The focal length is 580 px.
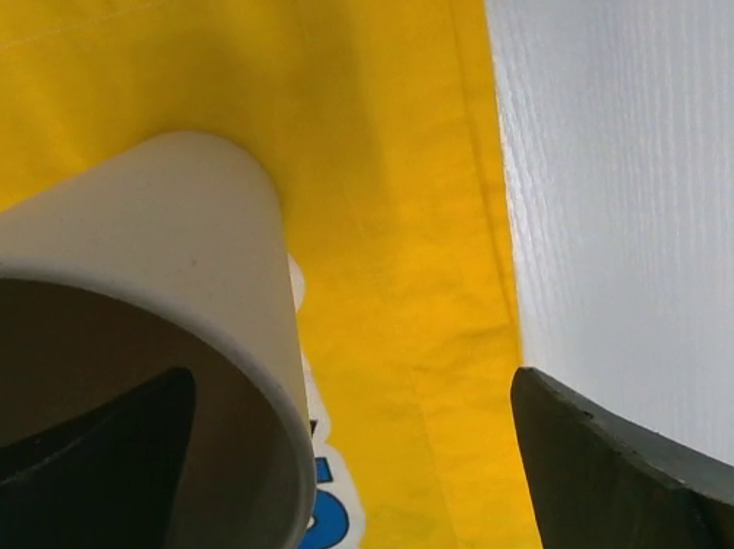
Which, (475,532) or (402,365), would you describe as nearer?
(402,365)

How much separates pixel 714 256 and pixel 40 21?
0.855 feet

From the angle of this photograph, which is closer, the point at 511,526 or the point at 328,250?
the point at 328,250

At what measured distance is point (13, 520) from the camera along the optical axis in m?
0.07

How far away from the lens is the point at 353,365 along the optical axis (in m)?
0.24

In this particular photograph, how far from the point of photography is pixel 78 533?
0.09m

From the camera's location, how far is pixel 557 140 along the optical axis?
20.9 cm

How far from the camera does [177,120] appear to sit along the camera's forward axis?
19.2 centimetres

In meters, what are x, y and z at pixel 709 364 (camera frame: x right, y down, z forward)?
(0.158, 0.041, 0.260)

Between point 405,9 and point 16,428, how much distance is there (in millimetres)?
161

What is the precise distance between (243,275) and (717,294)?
22.3cm

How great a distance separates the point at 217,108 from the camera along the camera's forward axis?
19.2 cm

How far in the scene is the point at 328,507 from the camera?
276 millimetres

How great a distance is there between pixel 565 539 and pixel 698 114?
170 mm

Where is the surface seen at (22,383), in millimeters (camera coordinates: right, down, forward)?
(-82, 26, 134)

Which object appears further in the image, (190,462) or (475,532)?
(475,532)

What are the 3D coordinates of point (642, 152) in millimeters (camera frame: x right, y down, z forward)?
(103, -45, 214)

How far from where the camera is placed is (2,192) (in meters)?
0.20

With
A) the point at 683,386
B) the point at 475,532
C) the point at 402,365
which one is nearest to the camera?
the point at 402,365

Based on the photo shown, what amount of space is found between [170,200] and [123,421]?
4.4 centimetres

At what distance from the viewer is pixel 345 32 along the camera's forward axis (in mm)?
186

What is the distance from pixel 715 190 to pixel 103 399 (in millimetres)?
229

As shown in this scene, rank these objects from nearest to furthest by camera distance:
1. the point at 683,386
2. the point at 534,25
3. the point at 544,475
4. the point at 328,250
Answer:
the point at 544,475 < the point at 534,25 < the point at 328,250 < the point at 683,386
